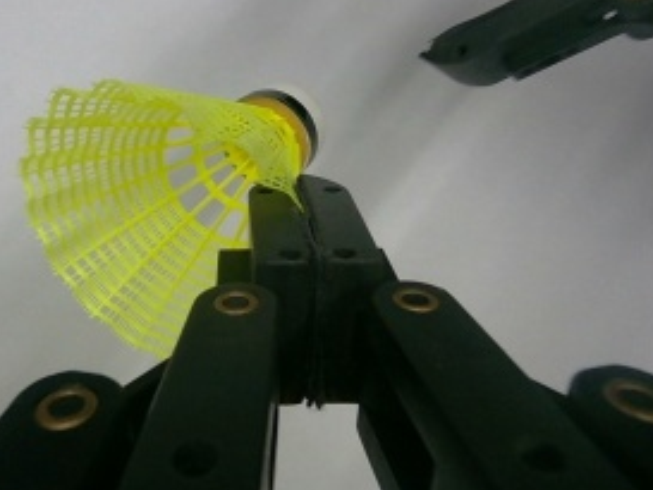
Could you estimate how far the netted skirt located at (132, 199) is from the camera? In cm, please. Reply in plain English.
In camera coordinates, the netted skirt located at (132, 199) has a depth of 14.2 cm.
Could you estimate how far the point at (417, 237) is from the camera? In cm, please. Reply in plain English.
In camera coordinates, the point at (417, 237) has a depth of 21.2 cm.
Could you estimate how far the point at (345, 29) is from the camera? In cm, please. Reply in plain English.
In camera coordinates, the point at (345, 29) has a depth of 22.9 cm.
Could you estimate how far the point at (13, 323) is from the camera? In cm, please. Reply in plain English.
In camera coordinates, the point at (13, 323) has a depth of 17.0 cm.
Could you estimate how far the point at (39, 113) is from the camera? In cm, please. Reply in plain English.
In camera coordinates, the point at (39, 113) has a depth of 19.1 cm.
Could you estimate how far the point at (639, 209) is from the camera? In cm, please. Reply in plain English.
In camera coordinates, the point at (639, 209) has a depth of 23.6 cm.
